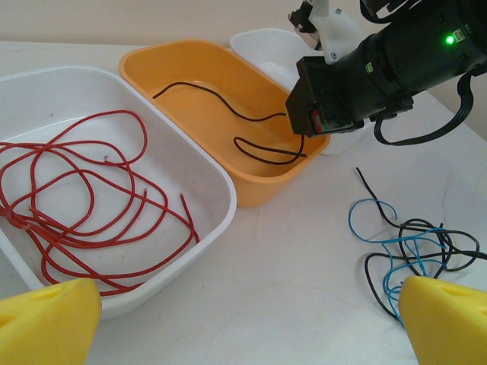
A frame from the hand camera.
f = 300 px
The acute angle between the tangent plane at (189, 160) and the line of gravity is 6 deg.
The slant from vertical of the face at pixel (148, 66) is 11 deg.
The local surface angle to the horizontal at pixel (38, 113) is 79 deg.
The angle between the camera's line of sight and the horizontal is 48 deg.
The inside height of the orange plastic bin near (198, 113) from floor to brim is 2.5 in.
